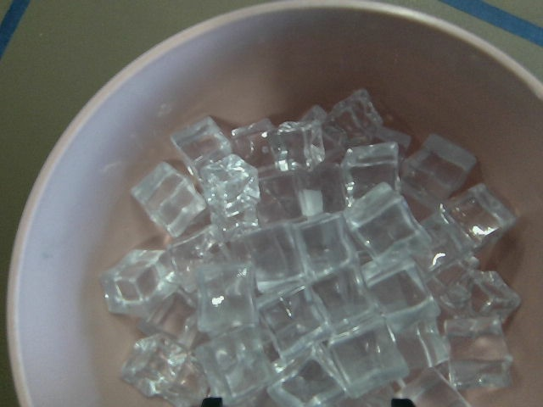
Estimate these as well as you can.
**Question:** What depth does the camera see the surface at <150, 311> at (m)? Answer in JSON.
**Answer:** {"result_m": 0.176}

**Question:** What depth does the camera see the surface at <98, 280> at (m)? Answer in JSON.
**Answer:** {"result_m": 0.169}

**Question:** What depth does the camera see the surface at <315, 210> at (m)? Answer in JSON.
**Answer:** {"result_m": 0.168}

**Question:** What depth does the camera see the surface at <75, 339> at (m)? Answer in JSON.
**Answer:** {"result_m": 0.153}

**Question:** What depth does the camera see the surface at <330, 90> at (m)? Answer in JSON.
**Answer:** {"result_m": 0.173}

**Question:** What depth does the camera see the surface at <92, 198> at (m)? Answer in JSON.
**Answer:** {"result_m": 0.152}

